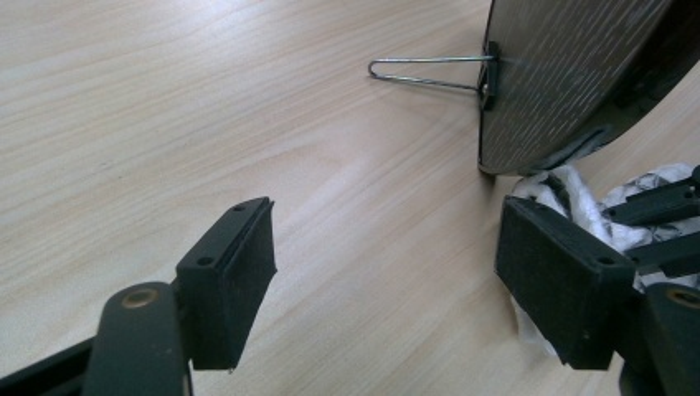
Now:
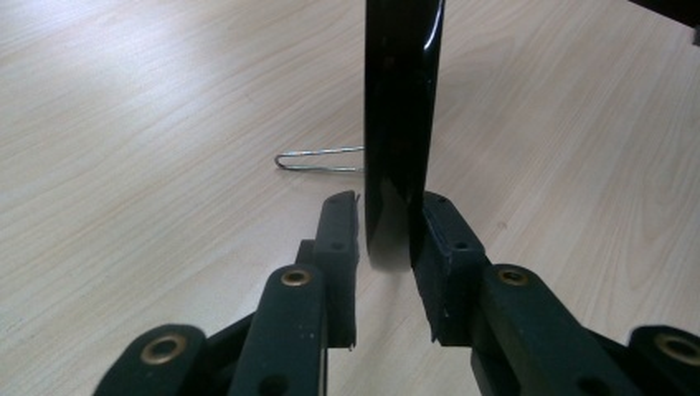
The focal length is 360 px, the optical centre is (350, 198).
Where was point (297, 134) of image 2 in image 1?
[388, 47]
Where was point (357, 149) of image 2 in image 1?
[447, 74]
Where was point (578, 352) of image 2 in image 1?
on the gripper
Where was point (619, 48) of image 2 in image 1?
out of view
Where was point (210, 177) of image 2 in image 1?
[297, 70]
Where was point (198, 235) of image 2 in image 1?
[280, 121]
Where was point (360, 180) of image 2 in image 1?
[445, 106]
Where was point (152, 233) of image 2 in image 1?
[236, 110]
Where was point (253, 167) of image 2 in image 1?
[340, 69]
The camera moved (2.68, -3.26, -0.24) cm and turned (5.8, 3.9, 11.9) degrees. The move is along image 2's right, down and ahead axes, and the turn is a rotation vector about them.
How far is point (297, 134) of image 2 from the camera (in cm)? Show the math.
Same point in image 1: (388, 47)
Lens distortion: small
With the camera's turn undone = (388, 47) rotated by (-5.8, -3.9, -11.9) degrees = (336, 86)
Shift in y = 86 − 134 = -48 px
Pixels from centre = 86 − 198 = -112 px
Depth = (focal length × move down − pixels from centre × move ahead) / shift = (360 × (-3.26) − (-112) × (-0.24)) / (-48) = (-1173.6 − 26.88) / (-48) = -1200.48 / (-48) = 25.0 cm
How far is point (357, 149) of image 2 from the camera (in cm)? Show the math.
Same point in image 1: (447, 74)
Lens distortion: small
With the camera's turn undone = (447, 74) rotated by (-5.8, -3.9, -11.9) degrees = (396, 101)
Shift in y = 101 − 149 = -48 px
Pixels from centre = 101 − 198 = -97 px
Depth = (focal length × move down − pixels from centre × move ahead) / shift = (360 × (-3.26) − (-97) × (-0.24)) / (-48) = (-1173.6 − 23.28) / (-48) = -1196.88 / (-48) = 24.9 cm
